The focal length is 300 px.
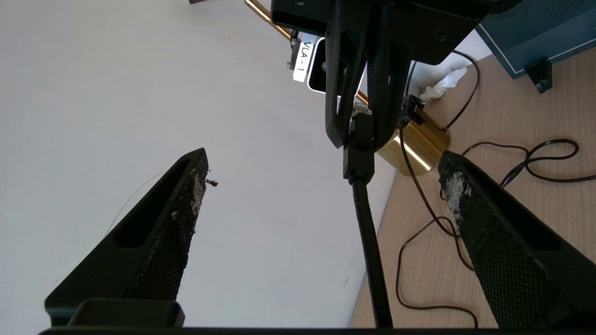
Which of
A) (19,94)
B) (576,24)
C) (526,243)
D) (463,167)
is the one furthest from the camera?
(576,24)

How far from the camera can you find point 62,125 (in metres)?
0.367

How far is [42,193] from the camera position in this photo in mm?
340

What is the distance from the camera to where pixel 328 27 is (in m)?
0.173

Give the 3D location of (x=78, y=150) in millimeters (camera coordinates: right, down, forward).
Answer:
(-265, -22, 368)

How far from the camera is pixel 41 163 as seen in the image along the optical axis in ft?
1.138

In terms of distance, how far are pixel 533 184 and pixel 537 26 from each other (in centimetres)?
24.6

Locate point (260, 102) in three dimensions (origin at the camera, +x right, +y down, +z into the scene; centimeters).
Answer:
(-6.4, -11.4, 51.9)

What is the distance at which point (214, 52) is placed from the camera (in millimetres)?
500

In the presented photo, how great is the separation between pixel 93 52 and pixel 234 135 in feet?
0.702

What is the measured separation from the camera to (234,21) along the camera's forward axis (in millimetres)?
537

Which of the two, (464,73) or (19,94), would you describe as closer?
(19,94)

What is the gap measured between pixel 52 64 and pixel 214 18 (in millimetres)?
247

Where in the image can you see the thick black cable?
[368,242]

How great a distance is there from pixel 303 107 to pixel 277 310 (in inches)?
13.49

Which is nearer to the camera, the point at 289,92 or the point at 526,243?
the point at 526,243

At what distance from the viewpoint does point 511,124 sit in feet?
1.574

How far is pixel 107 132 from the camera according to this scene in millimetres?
390
